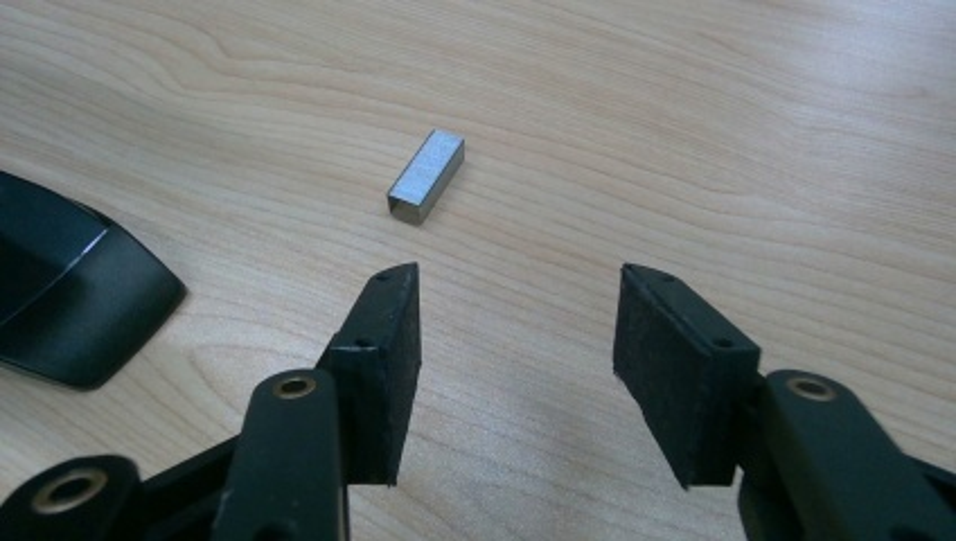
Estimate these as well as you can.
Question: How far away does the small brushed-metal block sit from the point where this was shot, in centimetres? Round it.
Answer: It's roughly 17 cm from the lens.

